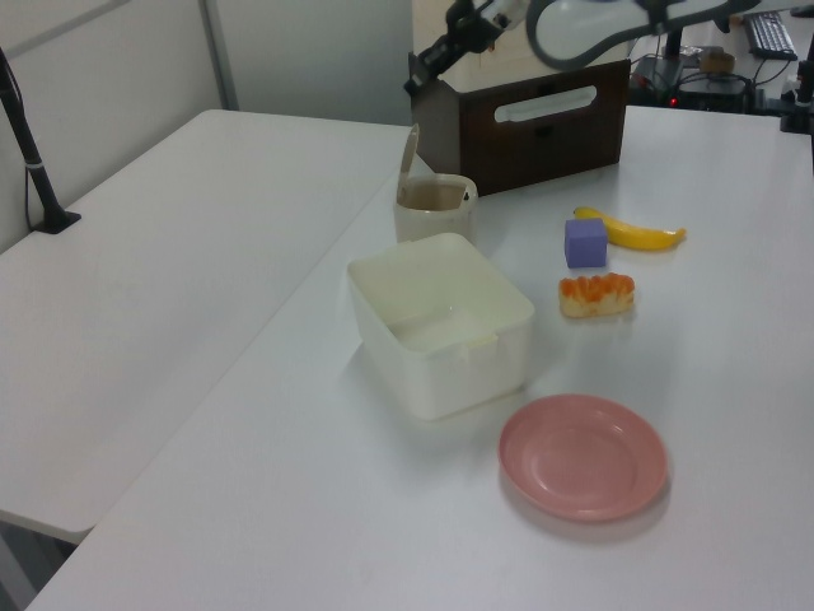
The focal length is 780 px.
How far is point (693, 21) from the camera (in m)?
0.841
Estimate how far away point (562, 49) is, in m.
0.889
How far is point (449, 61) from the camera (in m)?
1.080
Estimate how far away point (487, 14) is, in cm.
99.5
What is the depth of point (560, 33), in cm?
87.9
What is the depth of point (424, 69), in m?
1.073
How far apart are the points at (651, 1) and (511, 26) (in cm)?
21.8
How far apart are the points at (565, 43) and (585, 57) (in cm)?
3.1
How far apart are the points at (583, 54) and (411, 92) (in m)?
0.318
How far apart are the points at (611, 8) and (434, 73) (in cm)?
31.0
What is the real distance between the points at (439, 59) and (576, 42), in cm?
24.3
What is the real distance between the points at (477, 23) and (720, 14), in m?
0.310
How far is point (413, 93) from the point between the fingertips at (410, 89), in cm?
1.3
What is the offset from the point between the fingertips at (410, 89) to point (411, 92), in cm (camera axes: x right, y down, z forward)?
0.2, 0.8, -1.5
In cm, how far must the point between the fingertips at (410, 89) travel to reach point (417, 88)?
2.0
